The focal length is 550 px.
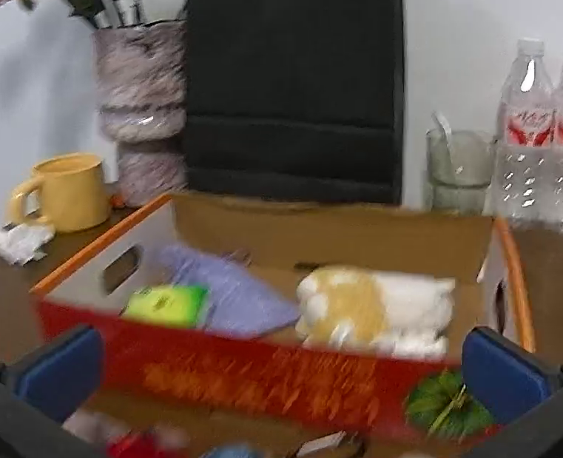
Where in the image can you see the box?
(254, 377)

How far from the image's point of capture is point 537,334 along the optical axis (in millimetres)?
426

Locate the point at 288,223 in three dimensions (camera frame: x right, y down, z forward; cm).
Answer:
(0.7, -0.6, 53.5)

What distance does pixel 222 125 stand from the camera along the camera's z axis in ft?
2.089

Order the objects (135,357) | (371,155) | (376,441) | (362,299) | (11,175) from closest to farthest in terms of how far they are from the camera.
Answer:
(376,441) → (135,357) → (362,299) → (371,155) → (11,175)

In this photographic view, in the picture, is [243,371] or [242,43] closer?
[243,371]

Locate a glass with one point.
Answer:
(458, 170)

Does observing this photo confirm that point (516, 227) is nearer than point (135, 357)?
No

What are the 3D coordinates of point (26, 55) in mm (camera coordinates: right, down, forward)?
(-445, -297, 850)

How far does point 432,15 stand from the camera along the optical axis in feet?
2.025

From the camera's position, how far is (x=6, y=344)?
0.425 m

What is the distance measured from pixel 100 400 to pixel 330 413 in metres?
0.163

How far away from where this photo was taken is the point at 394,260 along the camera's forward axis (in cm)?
51.8

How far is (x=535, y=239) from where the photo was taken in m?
0.604

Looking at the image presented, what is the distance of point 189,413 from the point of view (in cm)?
35.4

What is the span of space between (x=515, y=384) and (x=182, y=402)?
29.0 centimetres

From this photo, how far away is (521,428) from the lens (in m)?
0.070

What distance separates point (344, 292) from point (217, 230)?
0.685ft

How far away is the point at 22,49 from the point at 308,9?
567mm
